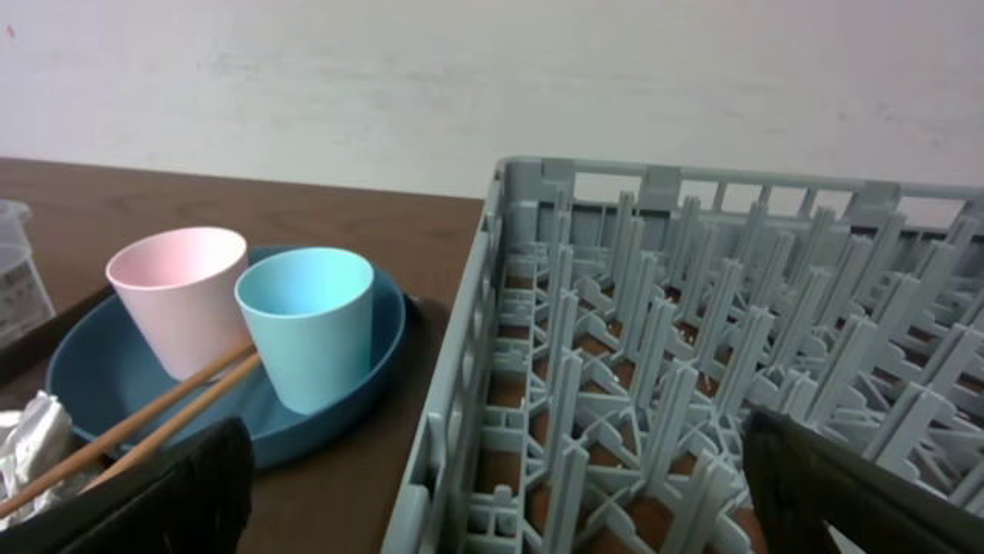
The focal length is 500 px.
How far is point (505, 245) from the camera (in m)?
0.440
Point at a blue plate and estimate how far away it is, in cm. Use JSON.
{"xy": [108, 377], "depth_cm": 30.6}
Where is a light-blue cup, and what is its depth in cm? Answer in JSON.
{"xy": [305, 290], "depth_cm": 31.4}
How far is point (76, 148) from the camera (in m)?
0.670
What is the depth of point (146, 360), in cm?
33.0
